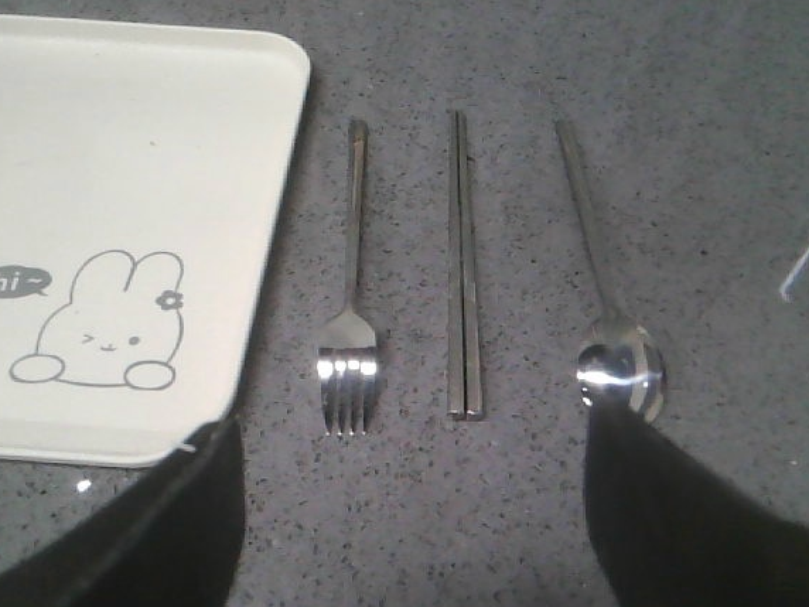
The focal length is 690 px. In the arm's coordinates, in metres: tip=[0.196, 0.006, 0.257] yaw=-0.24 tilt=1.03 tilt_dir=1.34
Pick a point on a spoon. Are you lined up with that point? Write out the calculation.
Spoon: at (618, 364)
Where the gripper would land, going straight down: below the picture
Gap right in the picture ≈ 0.082 m
Gap up in the picture ≈ 0.107 m
Picture right, in the arm's axes = (cos(yaw), sin(yaw)) = (cos(-0.24), sin(-0.24)) = (0.971, -0.238)
Picture up, in the arm's axes = (-sin(yaw), cos(yaw)) = (0.238, 0.971)
Move = gap right × picture right + gap up × picture up = 0.082 × (0.971, -0.238) + 0.107 × (0.238, 0.971) = (0.105, 0.084) m
New position = tip + move = (0.196, 0.006) + (0.105, 0.084) = (0.301, 0.090) m
Distance to move = √(0.105² + 0.084²) = 0.134 m
Lined up (within 0.02 m)? 0.134 ≥ 0.02, so no
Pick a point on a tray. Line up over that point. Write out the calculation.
Tray: at (125, 147)
Where the gripper would land, going straight down: below the picture
Gap right in the picture ≈ -0.154 m
Gap up in the picture ≈ 0.235 m
Picture right, in the arm's axes = (cos(yaw), sin(yaw)) = (cos(-0.24), sin(-0.24)) = (0.971, -0.238)
Picture up, in the arm's axes = (-sin(yaw), cos(yaw)) = (0.238, 0.971)
Move = gap right × picture right + gap up × picture up = -0.154 × (0.971, -0.238) + 0.235 × (0.238, 0.971) = (-0.094, 0.265) m
New position = tip + move = (0.196, 0.006) + (-0.094, 0.265) = (0.102, 0.271) m
Distance to move = √((-0.094)² + 0.265²) = 0.281 m
Lined up before moving (within 0.02 m)? 0.281 ≥ 0.02, so no
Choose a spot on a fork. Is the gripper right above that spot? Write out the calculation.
Fork: at (348, 357)
Where the gripper would land, going straight down: below the picture
Gap right in the picture ≈ -0.032 m
Gap up in the picture ≈ 0.109 m
Picture right, in the arm's axes = (cos(yaw), sin(yaw)) = (cos(-0.24), sin(-0.24)) = (0.971, -0.238)
Picture up, in the arm's axes = (-sin(yaw), cos(yaw)) = (0.238, 0.971)
Move = gap right × picture right + gap up × picture up = -0.032 × (0.971, -0.238) + 0.109 × (0.238, 0.971) = (-0.005, 0.113) m
New position = tip + move = (0.196, 0.006) + (-0.005, 0.113) = (0.191, 0.119) m
Distance to move = √((-0.005)² + 0.113²) = 0.113 m
Lined up (within 0.02 m)? 0.113 ≥ 0.02, so no
